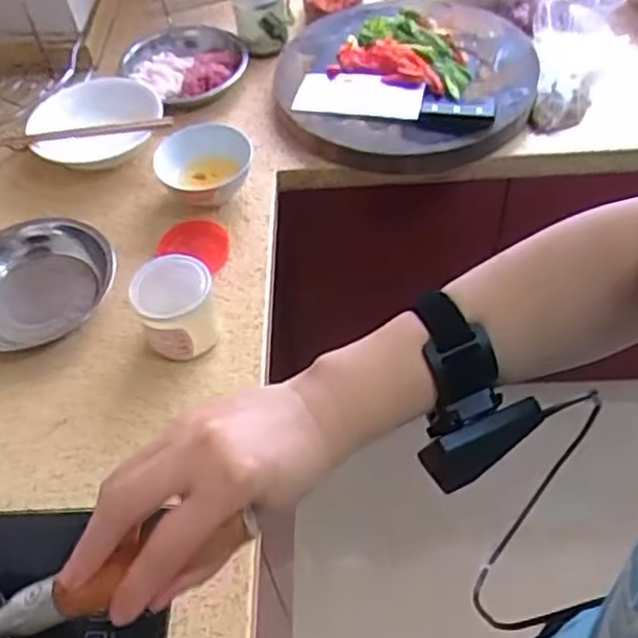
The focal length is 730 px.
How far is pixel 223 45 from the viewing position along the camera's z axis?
1175 millimetres

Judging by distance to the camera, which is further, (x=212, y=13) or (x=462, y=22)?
(x=212, y=13)

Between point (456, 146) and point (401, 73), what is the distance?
0.497 feet

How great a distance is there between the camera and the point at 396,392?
1.266 ft

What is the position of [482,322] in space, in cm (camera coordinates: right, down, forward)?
(8.8, 0.2, 39.4)

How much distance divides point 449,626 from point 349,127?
2.948 ft

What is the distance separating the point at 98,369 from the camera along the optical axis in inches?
32.94

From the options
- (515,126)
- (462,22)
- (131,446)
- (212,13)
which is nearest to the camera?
(131,446)

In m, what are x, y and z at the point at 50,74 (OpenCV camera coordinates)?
(-0.461, -0.420, 1.246)

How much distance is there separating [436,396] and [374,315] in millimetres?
950

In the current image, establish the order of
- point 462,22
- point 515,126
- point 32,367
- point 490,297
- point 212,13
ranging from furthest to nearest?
point 212,13 > point 462,22 > point 515,126 > point 32,367 > point 490,297

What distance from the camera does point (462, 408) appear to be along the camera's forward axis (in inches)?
15.86

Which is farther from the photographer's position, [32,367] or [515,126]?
[515,126]

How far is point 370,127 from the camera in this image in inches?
39.81

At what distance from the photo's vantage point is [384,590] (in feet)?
4.295

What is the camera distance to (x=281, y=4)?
118.5 centimetres

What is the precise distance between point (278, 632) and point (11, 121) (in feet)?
3.149

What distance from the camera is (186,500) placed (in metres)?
0.329

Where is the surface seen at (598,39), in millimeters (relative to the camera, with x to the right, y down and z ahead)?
(419, -419, 1089)

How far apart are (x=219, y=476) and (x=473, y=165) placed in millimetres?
785

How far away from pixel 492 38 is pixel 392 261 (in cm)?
39.0

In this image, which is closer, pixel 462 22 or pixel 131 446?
pixel 131 446

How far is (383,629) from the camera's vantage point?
51.38 inches
